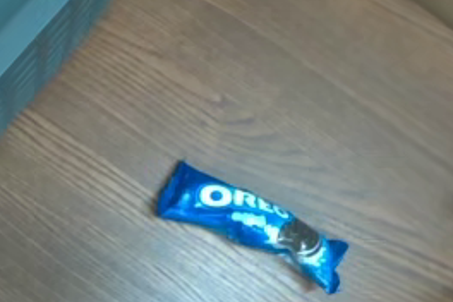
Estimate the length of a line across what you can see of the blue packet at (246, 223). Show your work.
True span ≈ 17.9 cm
Edges: (166, 186), (337, 265)
Apparent span = √((337 − 166)² + (265 − 186)²) = 188 px
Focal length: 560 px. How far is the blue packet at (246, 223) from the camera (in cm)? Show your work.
Distance from the camera = focal length × true span ÷ apparent span = 560 × 17.9 ÷ 188 = 53.3 cm
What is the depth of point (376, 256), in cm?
58.5
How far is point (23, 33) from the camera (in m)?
0.285
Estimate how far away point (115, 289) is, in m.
0.502
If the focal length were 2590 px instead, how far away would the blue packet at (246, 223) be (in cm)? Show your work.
Distance from the camera = focal length × true span ÷ apparent span = 2590 × 17.9 ÷ 188 = 246.6 cm
